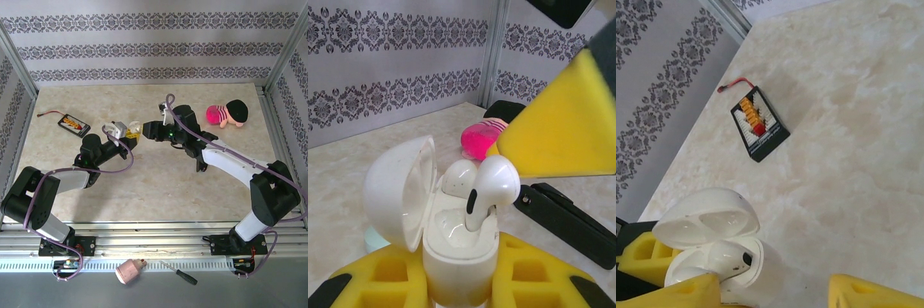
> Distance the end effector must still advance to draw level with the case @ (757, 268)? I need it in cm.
1.2
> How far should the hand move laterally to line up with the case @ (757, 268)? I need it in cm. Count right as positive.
-0.6
